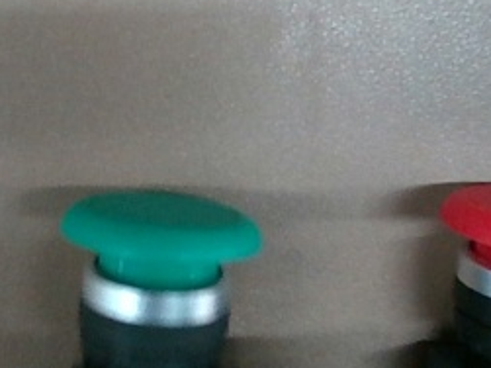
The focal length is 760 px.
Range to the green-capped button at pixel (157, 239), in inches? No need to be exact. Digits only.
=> 5
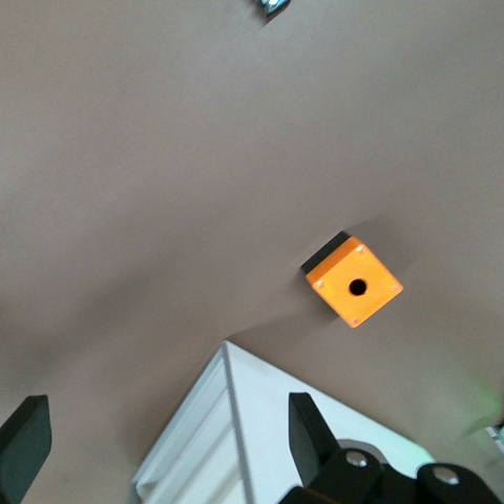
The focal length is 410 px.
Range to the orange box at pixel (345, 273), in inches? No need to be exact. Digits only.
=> 18
